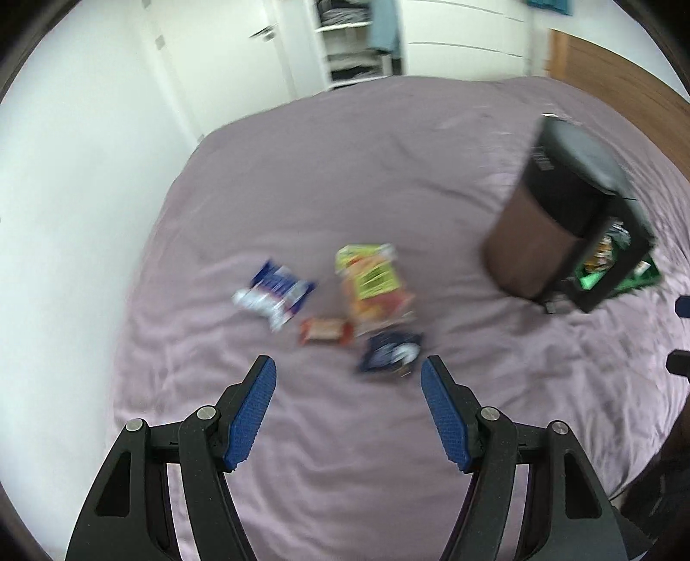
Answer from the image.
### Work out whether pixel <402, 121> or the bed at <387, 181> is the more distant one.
pixel <402, 121>

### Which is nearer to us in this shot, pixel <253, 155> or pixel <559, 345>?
pixel <559, 345>

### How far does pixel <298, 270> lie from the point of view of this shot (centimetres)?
35.1

